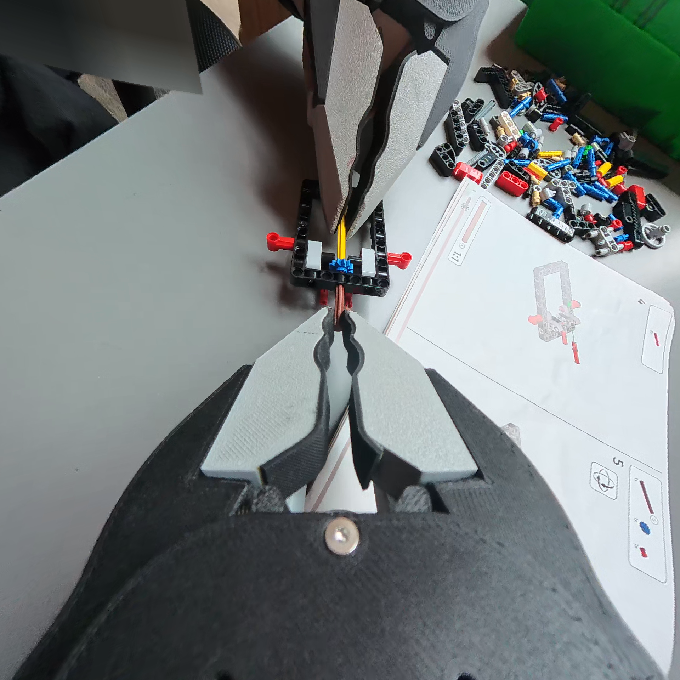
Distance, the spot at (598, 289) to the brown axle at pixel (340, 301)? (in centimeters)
20.8 cm
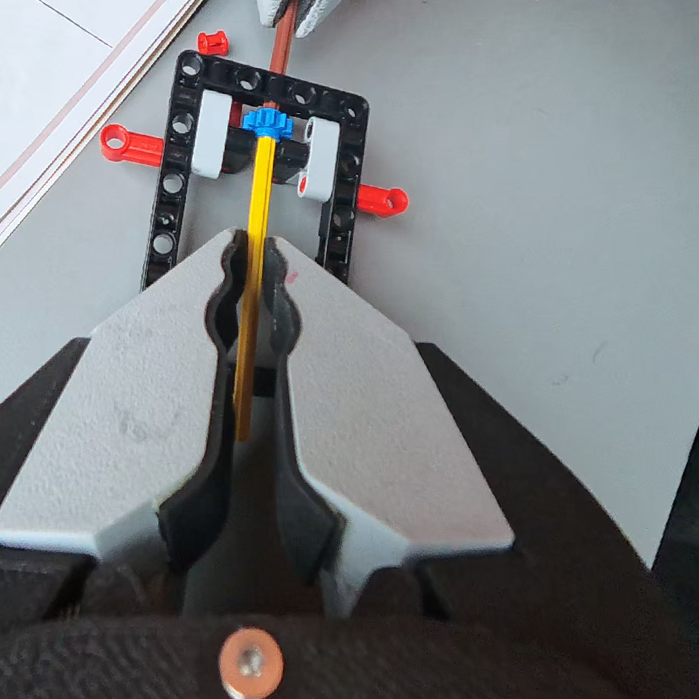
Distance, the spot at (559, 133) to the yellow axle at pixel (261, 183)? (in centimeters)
14.2 cm
